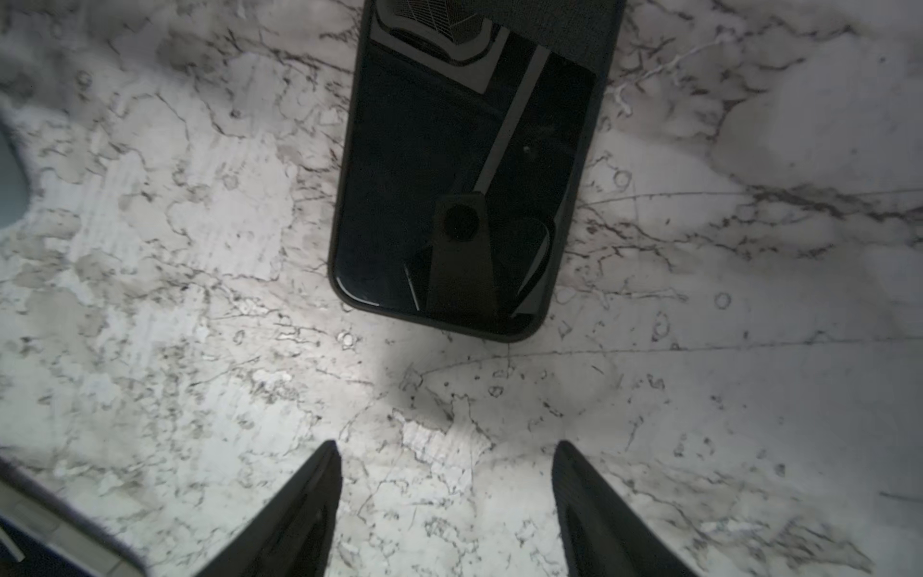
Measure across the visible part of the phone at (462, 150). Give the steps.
Actual size ≈ 7.8 cm
Edges: (347, 126), (580, 175)
Apparent size = √((580 − 347)² + (175 − 126)²) = 238 px
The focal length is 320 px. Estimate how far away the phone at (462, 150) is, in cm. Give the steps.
Distance = focal length × actual size / apparent size = 320 × 7.8 / 238 = 10.5 cm
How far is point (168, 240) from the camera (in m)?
0.115
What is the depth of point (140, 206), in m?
0.114
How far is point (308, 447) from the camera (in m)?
0.124
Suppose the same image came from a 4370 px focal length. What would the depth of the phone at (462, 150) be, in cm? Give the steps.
Distance = focal length × actual size / apparent size = 4370 × 7.8 / 238 = 143.2 cm
